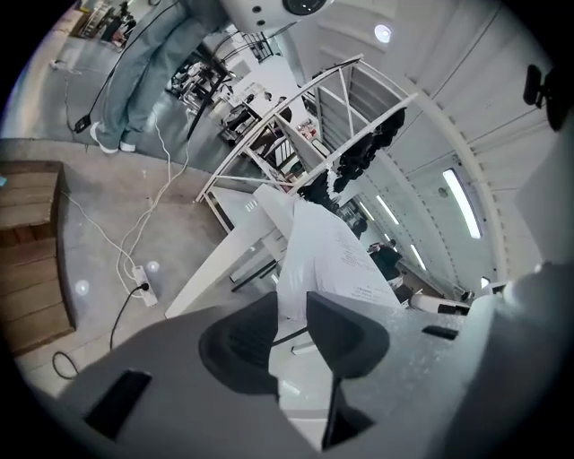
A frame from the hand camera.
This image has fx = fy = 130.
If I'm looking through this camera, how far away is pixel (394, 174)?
265.1 cm

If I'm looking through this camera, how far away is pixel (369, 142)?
74.7 cm

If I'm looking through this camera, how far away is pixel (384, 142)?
98.4 cm

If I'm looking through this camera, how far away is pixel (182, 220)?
85.3 cm

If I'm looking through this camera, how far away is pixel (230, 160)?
97.4 cm

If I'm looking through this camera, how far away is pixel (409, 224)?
336.6 cm

